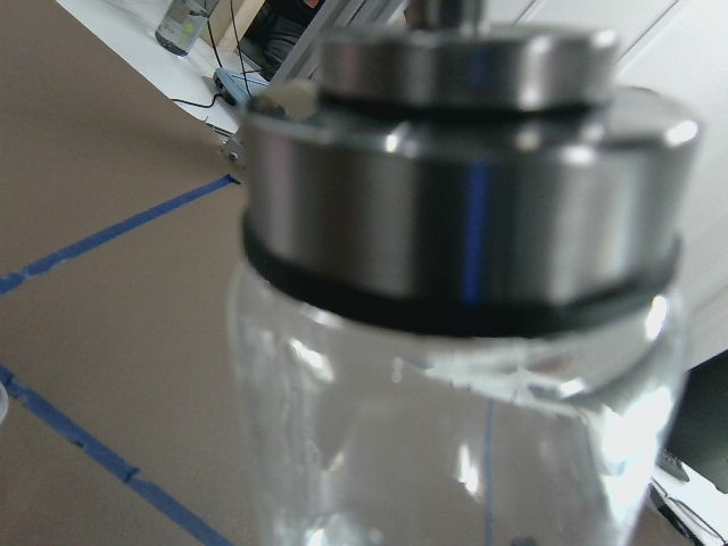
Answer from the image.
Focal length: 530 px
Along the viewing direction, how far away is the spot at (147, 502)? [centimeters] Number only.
27.1
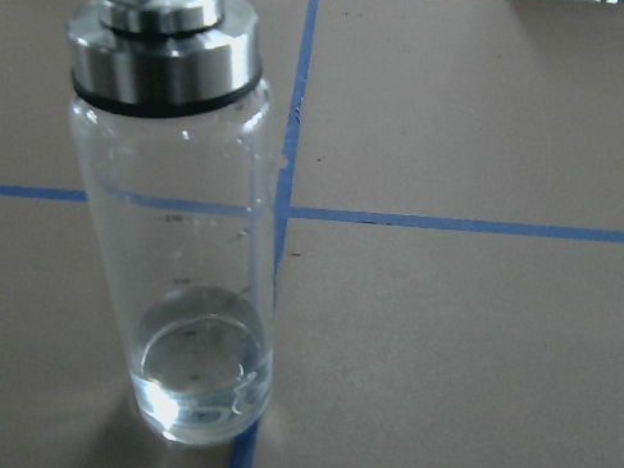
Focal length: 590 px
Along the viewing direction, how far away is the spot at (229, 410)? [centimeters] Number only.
22.3
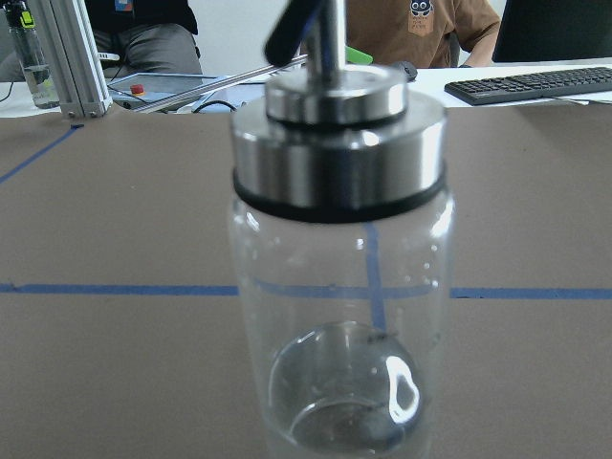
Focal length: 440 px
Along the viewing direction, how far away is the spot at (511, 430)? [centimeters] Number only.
20.9
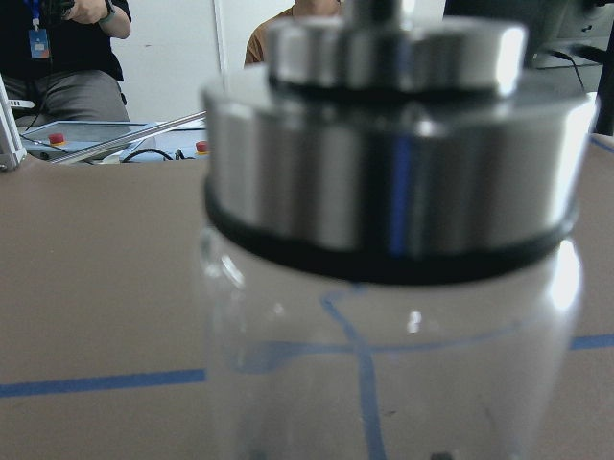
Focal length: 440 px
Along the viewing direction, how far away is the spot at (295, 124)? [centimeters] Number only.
33.0
